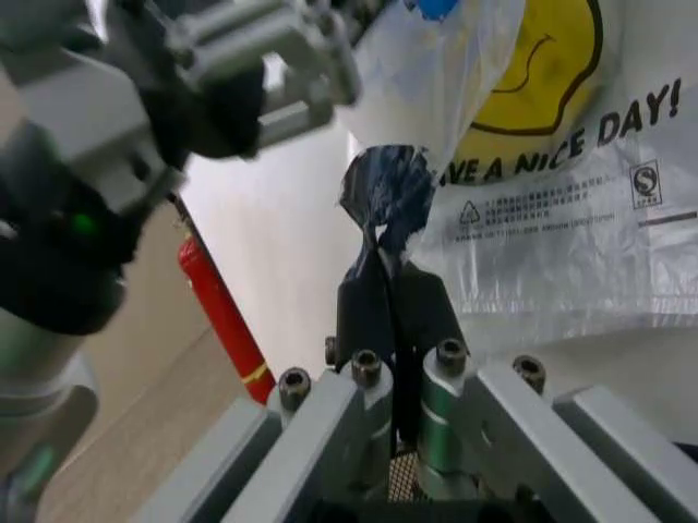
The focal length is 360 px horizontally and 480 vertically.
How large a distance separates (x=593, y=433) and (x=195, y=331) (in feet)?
7.59

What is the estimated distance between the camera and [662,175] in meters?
0.24

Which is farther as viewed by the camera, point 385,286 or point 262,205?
point 262,205

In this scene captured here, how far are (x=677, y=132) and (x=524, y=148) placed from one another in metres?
0.09

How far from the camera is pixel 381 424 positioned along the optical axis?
0.293 feet

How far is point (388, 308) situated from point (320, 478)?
2.07 inches

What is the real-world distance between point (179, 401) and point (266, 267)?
54.21 inches

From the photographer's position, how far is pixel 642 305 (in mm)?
266

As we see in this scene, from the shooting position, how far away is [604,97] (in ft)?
0.81

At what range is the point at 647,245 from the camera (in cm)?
25.7

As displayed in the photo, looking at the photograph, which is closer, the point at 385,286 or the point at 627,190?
the point at 385,286

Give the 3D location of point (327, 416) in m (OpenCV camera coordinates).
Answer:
(-0.004, 0.023, 0.071)

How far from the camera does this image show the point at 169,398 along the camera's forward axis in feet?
6.07

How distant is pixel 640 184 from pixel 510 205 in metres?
0.09

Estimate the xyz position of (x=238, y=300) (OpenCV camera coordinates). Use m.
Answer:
(-0.275, 0.070, 0.905)

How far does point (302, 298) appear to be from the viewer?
0.69 m

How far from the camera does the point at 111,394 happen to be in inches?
74.33

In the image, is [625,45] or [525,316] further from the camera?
[525,316]

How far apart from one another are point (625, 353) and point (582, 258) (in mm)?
116

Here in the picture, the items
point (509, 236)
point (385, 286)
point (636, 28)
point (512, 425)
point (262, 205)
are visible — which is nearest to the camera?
point (512, 425)

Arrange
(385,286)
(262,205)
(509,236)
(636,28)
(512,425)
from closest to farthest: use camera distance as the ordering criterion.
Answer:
1. (512,425)
2. (385,286)
3. (636,28)
4. (509,236)
5. (262,205)

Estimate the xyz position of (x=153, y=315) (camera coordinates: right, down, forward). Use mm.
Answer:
(-1098, 221, 2007)

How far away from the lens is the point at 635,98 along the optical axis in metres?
0.24
